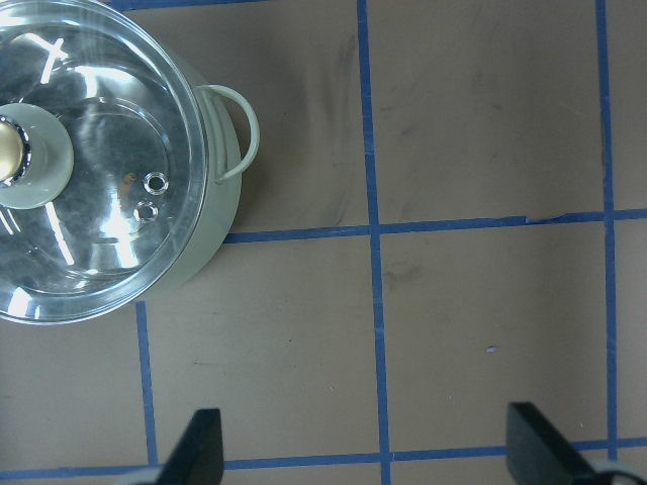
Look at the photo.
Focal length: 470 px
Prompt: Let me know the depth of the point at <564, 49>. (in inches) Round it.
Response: I'd estimate 18 in.

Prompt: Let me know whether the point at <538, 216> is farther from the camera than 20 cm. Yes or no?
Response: yes

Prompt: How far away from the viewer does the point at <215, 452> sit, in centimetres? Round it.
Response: That's 14 cm.

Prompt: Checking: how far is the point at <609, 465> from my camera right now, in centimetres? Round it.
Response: Estimated at 49 cm.

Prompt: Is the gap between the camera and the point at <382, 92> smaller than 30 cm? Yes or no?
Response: no

